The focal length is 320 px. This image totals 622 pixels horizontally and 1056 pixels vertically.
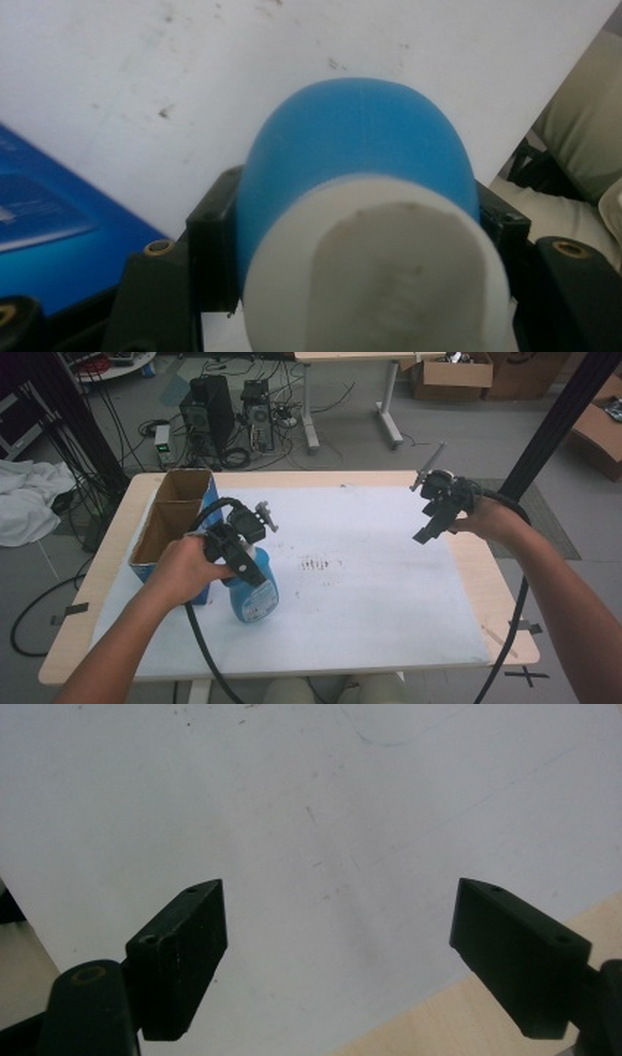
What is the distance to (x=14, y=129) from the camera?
26.5 centimetres

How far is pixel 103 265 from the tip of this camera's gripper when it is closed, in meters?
0.170

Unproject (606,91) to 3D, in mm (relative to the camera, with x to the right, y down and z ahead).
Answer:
(348, -100, 373)

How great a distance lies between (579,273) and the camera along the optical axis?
0.218 feet

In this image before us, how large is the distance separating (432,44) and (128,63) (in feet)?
0.809

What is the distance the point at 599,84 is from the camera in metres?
0.375

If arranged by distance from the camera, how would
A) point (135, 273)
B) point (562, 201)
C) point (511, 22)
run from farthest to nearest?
point (562, 201)
point (511, 22)
point (135, 273)

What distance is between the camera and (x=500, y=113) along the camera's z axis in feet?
0.840

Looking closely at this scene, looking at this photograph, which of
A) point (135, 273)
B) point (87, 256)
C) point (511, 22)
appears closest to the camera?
point (135, 273)

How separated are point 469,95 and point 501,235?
209 mm

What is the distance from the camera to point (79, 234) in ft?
0.671

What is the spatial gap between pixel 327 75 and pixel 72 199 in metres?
0.214

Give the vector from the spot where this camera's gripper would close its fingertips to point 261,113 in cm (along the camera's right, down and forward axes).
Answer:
(-5.0, -5.9, 14.6)

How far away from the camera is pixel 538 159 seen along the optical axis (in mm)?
508

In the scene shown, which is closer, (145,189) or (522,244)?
(522,244)

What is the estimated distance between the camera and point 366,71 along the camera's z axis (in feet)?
0.838

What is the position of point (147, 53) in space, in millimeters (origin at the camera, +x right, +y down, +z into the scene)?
(-134, -100, 258)

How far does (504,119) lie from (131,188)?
1.027ft

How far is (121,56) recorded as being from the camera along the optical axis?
0.259 metres

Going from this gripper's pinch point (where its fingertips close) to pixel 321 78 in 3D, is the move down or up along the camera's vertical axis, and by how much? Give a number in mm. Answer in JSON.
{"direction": "up", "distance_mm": 86}

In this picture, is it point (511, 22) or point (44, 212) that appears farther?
point (511, 22)

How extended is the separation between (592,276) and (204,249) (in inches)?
3.37

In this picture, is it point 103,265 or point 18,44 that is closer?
point 103,265

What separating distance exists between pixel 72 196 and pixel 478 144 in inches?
12.52

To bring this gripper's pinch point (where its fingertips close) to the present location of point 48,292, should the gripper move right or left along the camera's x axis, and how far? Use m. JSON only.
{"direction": "left", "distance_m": 0.141}

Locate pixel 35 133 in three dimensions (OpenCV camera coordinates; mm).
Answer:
(-231, -35, 265)

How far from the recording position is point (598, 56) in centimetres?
37.7
